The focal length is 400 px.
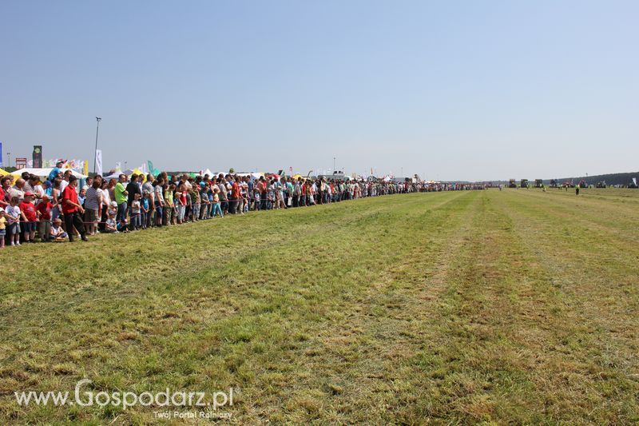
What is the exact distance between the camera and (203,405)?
3.42 meters

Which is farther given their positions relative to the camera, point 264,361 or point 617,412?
point 264,361

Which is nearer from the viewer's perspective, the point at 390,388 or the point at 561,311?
the point at 390,388

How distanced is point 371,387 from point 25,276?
6.78 m

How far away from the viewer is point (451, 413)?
3.29 meters

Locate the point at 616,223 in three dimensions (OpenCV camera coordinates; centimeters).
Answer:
(1247, 44, 1695)

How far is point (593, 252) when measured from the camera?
9.99 m

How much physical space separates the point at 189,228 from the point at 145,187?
2002mm

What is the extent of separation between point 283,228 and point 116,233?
5.37 meters

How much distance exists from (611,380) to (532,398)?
91 cm

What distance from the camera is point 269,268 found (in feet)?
26.6

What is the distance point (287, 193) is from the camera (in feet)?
84.8

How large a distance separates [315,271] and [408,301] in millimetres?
2301

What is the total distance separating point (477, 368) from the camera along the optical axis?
13.1ft

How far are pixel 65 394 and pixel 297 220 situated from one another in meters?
13.6

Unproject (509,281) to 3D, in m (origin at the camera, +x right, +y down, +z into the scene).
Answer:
(3.41, 1.23, 7.24)

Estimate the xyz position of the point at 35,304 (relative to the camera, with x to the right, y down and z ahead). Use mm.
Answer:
(-4116, 1331, 5848)

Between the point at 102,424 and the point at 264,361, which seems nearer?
the point at 102,424

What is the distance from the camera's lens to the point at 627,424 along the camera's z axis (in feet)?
10.3

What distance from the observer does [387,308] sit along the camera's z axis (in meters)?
5.91

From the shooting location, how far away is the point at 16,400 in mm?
3439

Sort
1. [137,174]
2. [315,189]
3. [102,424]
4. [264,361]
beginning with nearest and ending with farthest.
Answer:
[102,424]
[264,361]
[137,174]
[315,189]

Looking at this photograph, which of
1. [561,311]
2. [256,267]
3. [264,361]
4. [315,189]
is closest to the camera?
[264,361]
